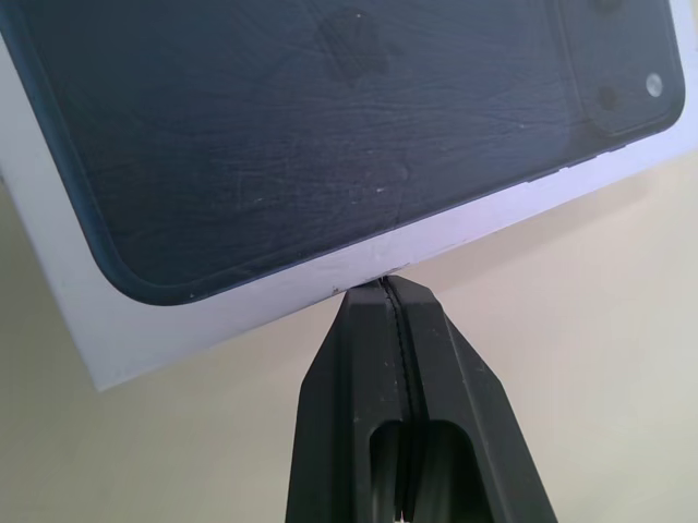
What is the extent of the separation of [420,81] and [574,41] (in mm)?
49

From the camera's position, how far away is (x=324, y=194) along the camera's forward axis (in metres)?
0.09

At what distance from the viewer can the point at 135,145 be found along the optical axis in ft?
0.26

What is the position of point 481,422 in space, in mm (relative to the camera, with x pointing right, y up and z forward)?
(20, -23, 61)

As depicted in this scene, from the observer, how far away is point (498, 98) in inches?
4.05

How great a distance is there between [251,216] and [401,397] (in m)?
0.04

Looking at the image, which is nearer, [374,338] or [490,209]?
[374,338]

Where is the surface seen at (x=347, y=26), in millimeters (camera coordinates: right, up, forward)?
(1, 50, 91)

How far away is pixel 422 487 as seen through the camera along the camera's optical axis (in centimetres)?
6.3

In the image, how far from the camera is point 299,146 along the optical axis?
88mm

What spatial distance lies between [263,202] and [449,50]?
2.21 inches

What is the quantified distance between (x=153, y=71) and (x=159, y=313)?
0.150 feet

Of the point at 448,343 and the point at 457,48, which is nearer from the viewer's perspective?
the point at 448,343

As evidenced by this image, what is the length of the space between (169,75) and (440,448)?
8.0cm

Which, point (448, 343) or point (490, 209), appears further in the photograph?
point (490, 209)

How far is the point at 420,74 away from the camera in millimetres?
96

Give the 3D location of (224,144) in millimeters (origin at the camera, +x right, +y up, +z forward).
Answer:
(-23, 23, 84)

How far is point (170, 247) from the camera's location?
0.268ft

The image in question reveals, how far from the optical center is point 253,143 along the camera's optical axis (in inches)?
3.37

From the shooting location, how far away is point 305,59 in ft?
0.29

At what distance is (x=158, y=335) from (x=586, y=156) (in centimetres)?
11.2
